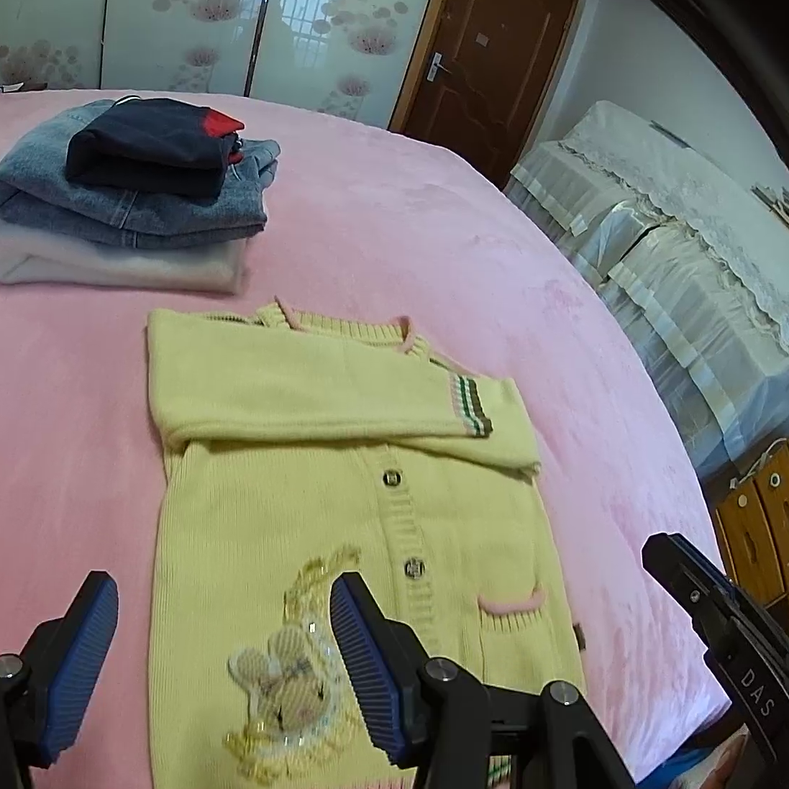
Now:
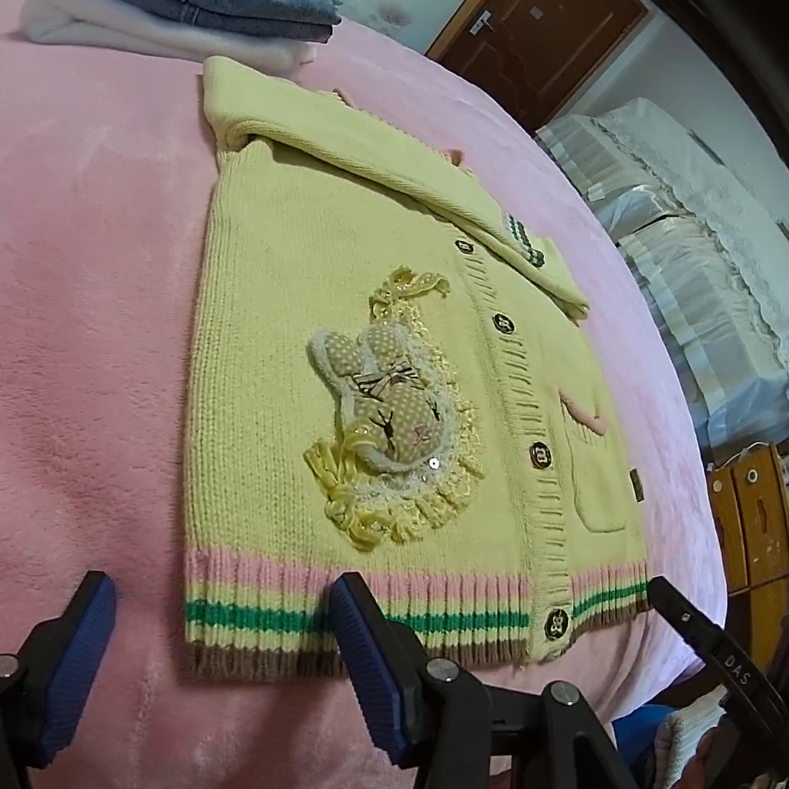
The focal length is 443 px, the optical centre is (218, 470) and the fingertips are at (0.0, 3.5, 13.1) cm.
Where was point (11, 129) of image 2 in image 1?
out of view
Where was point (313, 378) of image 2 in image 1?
[231, 685]
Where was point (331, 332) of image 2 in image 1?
[243, 650]
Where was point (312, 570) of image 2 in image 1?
out of view
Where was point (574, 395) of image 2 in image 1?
[498, 593]
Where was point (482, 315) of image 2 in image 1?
[393, 566]
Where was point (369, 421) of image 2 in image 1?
[265, 715]
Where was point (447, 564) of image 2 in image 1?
[330, 784]
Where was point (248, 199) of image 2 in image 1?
[185, 528]
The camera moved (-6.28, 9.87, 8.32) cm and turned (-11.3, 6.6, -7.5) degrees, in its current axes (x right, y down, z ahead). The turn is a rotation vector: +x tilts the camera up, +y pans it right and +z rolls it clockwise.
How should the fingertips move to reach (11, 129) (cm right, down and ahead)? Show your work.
Match in image 1: out of view, so can't triangulate
Depth ≈ 15.3 cm
Right of the camera ≈ -10.3 cm
Down from the camera ≈ -17.0 cm
From the fingertips = (right, down, depth) − fingertips = (-10.3, -17.0, 15.3) − (0.0, 3.5, 13.1) = (-10.3, -20.5, 2.2) cm
Would the fingertips close on that exact spot? no
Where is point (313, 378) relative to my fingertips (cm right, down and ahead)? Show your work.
Match in image 1: (231, 685)
Lens distortion: too large to triangulate
Depth ≈ 14.3 cm
Right of the camera ≈ 3.2 cm
Down from the camera ≈ -3.1 cm
From the fingertips = (right, down, depth) − fingertips = (3.2, -3.1, 14.3) − (0.0, 3.5, 13.1) = (3.2, -6.6, 1.2) cm
Would the fingertips close on that exact spot? no
